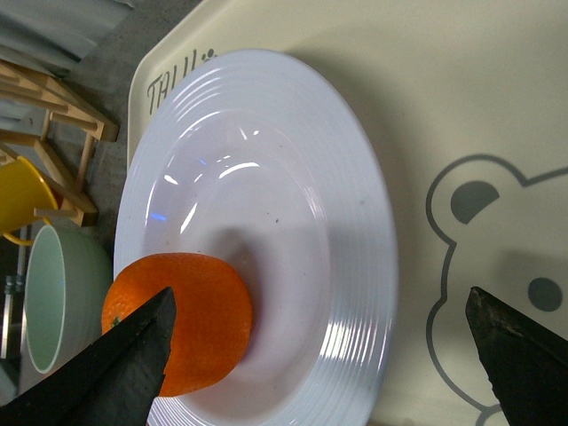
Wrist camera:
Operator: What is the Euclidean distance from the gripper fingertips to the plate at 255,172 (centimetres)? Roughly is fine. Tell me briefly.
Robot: Approximately 11 cm.
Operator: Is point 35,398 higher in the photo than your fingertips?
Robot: No.
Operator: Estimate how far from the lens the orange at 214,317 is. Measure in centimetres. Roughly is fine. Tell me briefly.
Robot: Around 16 cm.
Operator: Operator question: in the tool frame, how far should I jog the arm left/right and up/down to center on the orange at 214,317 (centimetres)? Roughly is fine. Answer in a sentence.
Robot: Go 4 cm left and 5 cm down.
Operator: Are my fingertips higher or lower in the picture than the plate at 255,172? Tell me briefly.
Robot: The fingertips are lower in the picture.
